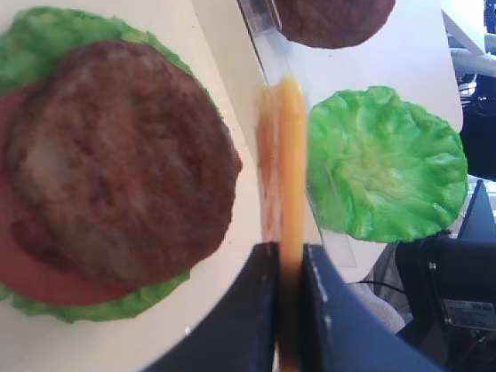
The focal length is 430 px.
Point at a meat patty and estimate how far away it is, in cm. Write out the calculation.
Position in the image: (121, 158)
Edge pixels: (58, 66), (196, 262)
Span in pixels = sqrt((196 - 58)^2 + (262 - 66)^2) = 240 px
Physical span ≈ 8.5 cm
Distance from the camera = focal length * physical span / span in pixels = 430 * 8.5 / 240 = 15.2 cm
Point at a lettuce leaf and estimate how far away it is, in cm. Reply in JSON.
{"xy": [388, 178], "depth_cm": 29.6}
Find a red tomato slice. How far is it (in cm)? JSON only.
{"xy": [36, 279], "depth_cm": 13.4}
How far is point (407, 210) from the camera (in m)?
0.301
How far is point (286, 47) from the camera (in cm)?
31.2
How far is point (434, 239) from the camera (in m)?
0.478
